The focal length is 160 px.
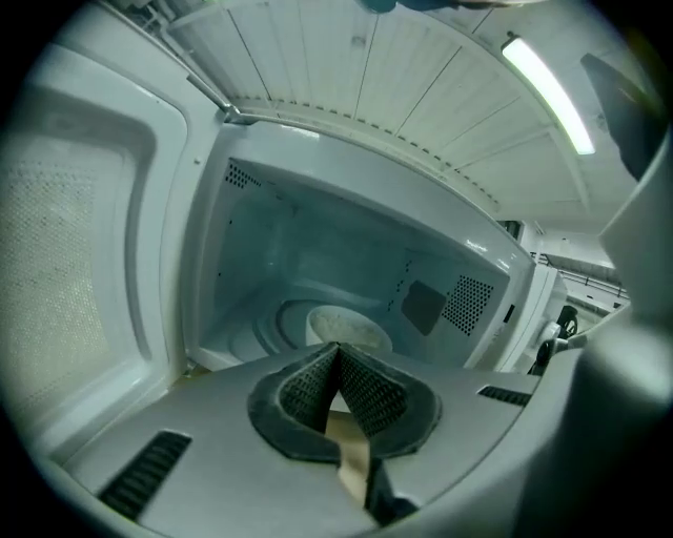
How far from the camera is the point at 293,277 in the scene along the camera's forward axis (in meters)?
0.365

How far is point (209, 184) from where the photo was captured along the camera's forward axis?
95 mm

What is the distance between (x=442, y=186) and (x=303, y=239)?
30.0cm

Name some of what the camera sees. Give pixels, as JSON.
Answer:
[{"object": "open door", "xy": [74, 243]}]

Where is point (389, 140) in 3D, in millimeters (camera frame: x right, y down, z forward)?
(882, -2099, 2142)

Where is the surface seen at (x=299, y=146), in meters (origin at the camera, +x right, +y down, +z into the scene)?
(-0.024, -0.081, 0.090)

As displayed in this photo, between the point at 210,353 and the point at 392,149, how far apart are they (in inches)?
122.92

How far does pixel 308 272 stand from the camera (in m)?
0.374

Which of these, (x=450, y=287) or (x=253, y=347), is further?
(x=450, y=287)

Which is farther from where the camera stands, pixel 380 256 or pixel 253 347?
pixel 380 256

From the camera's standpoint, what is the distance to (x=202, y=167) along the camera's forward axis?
8.4 cm

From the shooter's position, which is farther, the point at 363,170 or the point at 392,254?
the point at 392,254

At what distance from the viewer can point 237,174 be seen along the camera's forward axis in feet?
0.377

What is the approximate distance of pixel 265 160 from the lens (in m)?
0.092

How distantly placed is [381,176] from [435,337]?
8.63 inches

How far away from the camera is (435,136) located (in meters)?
1.716

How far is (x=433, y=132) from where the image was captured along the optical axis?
1.677 meters

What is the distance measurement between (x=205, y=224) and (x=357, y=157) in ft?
0.416
